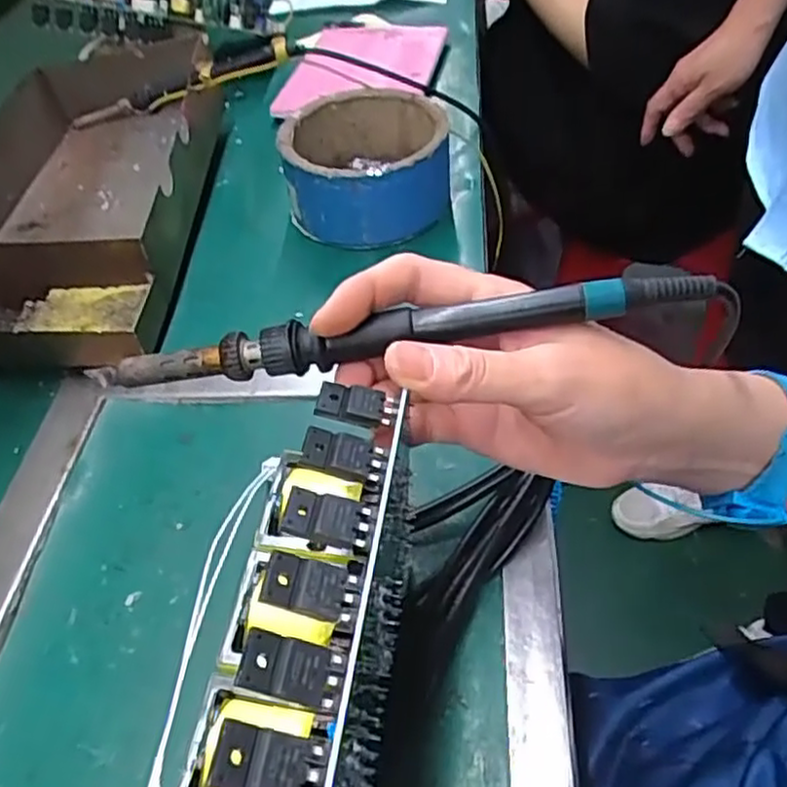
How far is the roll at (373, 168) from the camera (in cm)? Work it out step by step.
Edge pixels: (276, 149), (449, 149)
Physical span parallel to the image plane ~ 13.0 cm
Span in the image = 449 - 276 = 173 px
Focal length ~ 700 px
Distance from the camera = focal length * physical span / span in the image = 700 * 13.0 / 173 = 52.6 cm
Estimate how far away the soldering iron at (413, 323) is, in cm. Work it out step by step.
Edge pixels: (88, 371), (737, 314)
Physical span parallel to the image plane ~ 24.4 cm
Span in the image = sqrt((737 - 88)**2 + (371 - 314)**2) = 651 px
Distance from the camera = focal length * physical span / span in the image = 700 * 24.4 / 651 = 26.2 cm
